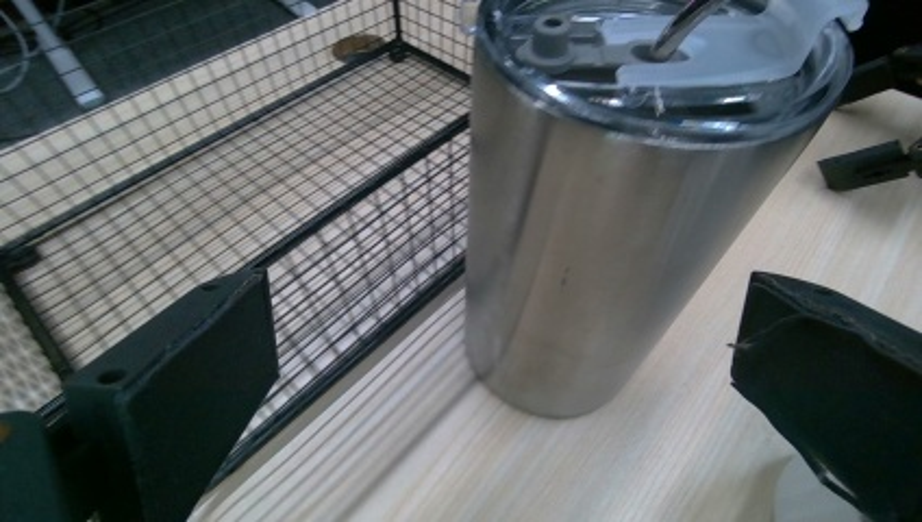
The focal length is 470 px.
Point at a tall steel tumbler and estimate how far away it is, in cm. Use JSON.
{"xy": [638, 146], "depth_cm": 9.9}
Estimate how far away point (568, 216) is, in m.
0.12
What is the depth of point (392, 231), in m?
0.28
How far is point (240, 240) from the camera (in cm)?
28.4
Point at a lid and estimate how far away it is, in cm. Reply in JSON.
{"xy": [746, 83], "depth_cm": 10.9}
